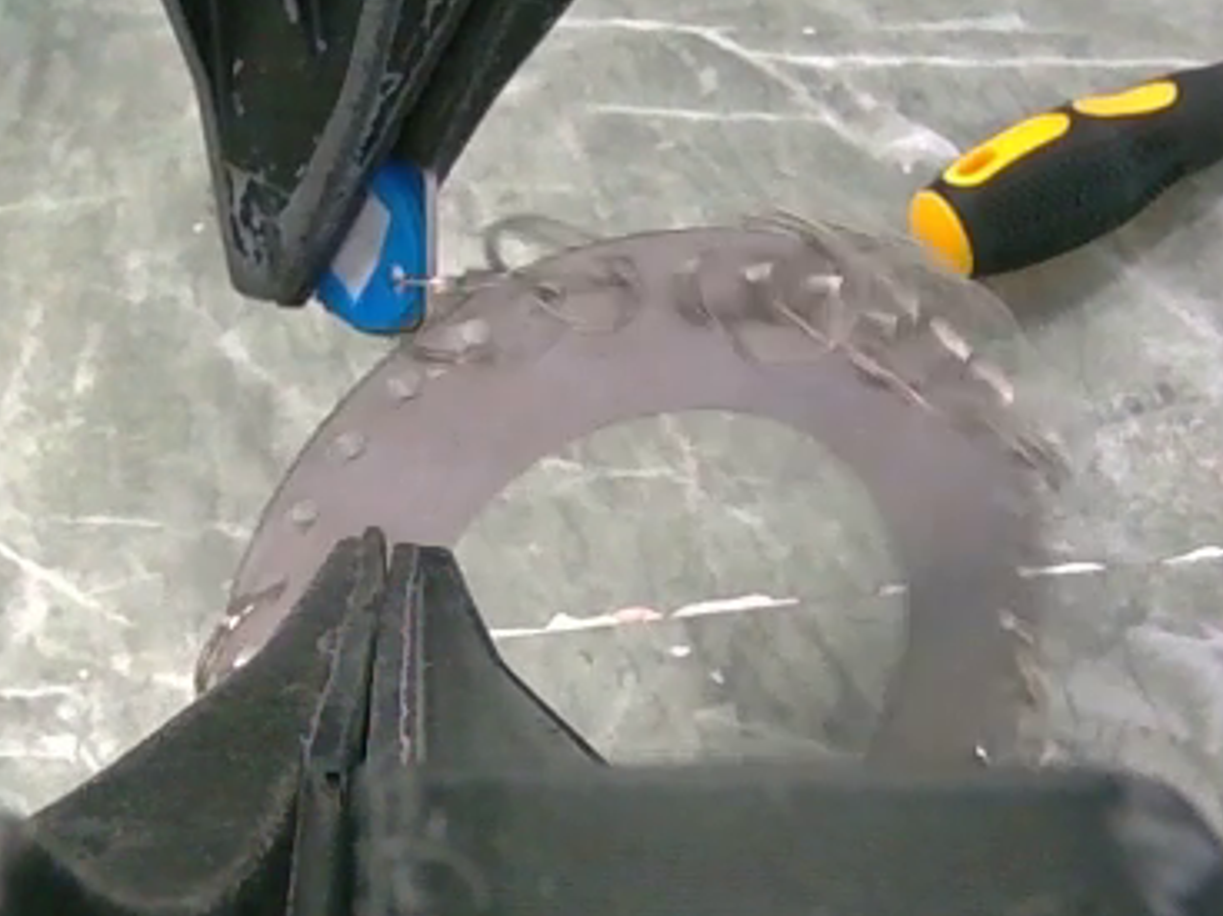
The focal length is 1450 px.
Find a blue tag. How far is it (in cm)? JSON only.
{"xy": [371, 288], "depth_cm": 18.4}
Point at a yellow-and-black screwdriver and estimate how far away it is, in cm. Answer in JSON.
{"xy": [1048, 188], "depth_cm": 29.6}
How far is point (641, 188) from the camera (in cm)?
35.4
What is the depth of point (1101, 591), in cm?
27.6
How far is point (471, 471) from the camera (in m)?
0.177
